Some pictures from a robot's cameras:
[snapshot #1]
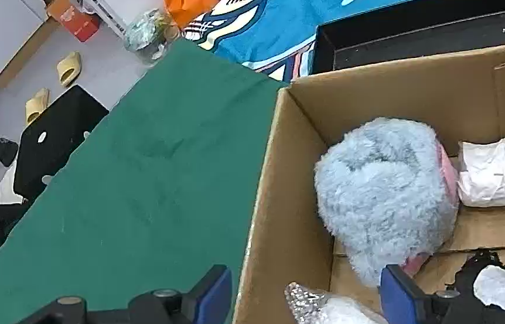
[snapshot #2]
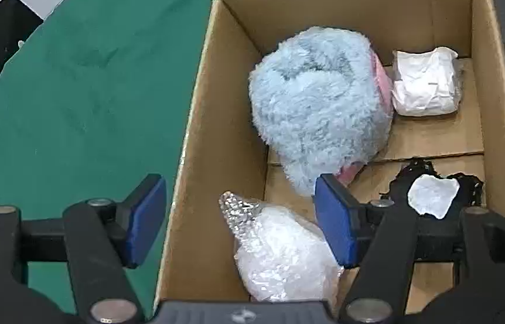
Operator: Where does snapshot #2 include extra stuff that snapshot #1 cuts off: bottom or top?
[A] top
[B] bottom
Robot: B
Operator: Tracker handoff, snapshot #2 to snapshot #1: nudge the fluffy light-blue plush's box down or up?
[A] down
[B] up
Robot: A
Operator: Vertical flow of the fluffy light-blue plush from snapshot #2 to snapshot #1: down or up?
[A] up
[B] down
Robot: B
